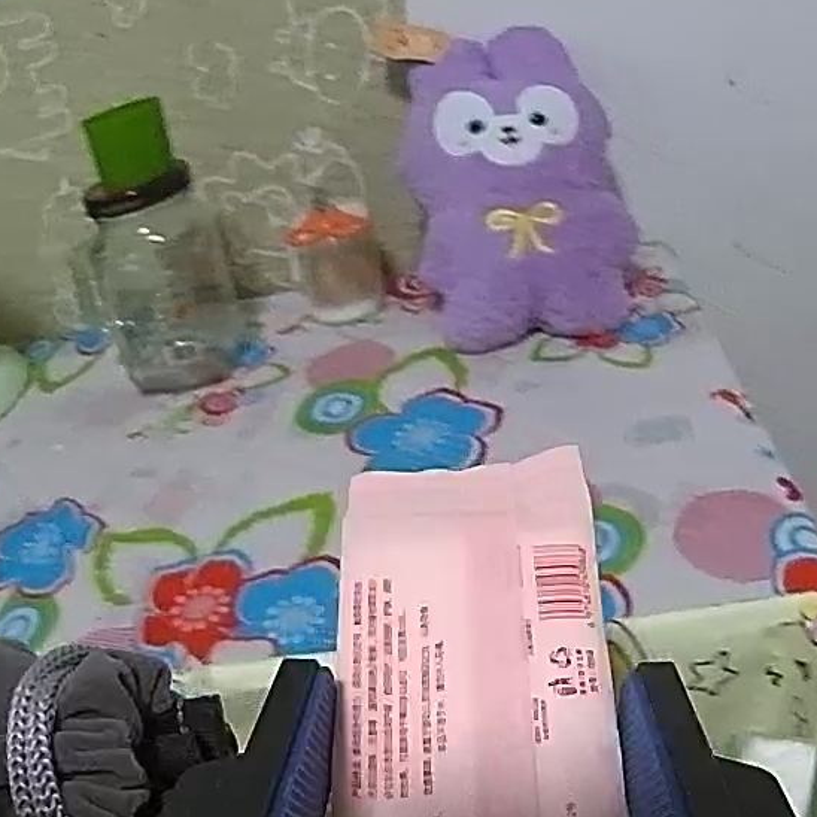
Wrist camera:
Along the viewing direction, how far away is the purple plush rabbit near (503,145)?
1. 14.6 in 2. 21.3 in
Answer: 2.
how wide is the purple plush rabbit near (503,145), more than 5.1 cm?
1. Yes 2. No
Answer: 1.
